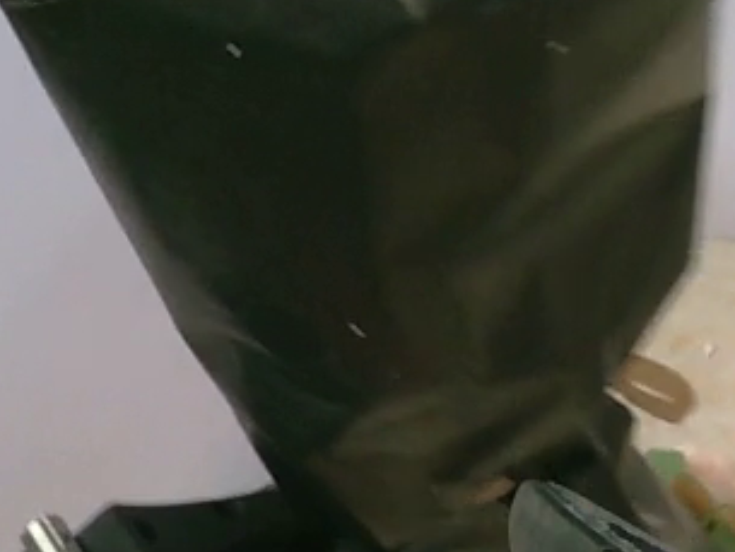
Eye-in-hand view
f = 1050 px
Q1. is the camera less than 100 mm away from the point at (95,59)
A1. No.

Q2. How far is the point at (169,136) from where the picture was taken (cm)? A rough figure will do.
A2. 17 cm.

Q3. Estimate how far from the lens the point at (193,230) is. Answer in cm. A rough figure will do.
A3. 19 cm.

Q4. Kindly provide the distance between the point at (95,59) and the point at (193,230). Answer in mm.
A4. 36 mm.

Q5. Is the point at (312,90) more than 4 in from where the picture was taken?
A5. Yes.

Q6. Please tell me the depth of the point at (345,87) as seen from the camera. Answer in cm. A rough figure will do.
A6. 16 cm.

